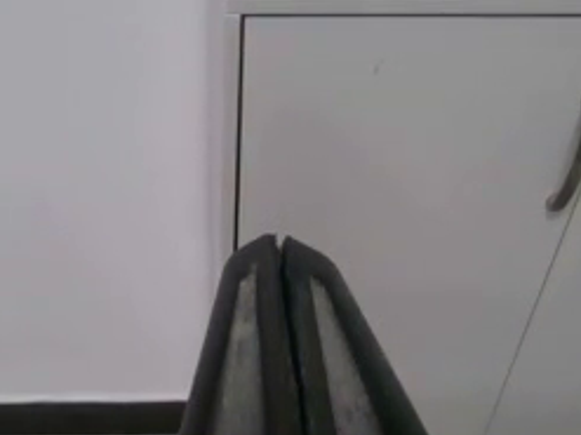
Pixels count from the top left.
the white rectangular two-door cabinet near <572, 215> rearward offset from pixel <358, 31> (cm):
10.8
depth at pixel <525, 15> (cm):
45.6
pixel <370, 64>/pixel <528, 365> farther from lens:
pixel <528, 365>
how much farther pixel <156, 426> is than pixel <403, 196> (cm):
51.9
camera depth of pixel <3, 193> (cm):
79.6
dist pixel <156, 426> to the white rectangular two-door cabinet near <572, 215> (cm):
68.2
